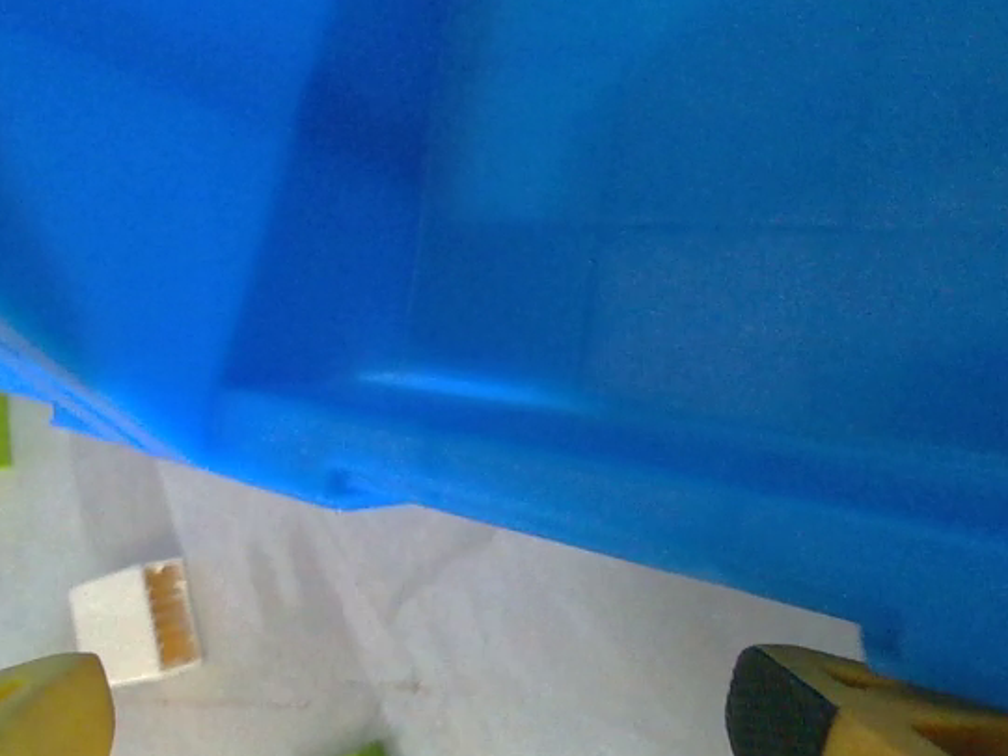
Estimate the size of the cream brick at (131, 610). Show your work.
Actual span: about 3.2 cm
Edges: (122, 570), (147, 681)
Span in pixels = sqrt((147 - 122)^2 + (681 - 570)^2) = 114 px
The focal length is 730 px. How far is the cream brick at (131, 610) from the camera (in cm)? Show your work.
Distance from the camera = focal length * actual span / span in pixels = 730 * 3.2 / 114 = 20.5 cm
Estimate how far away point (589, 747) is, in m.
0.15
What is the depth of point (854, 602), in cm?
7.1
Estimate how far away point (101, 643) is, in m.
0.21
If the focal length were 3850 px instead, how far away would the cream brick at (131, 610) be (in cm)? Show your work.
Distance from the camera = focal length * actual span / span in pixels = 3850 * 3.2 / 114 = 108.1 cm
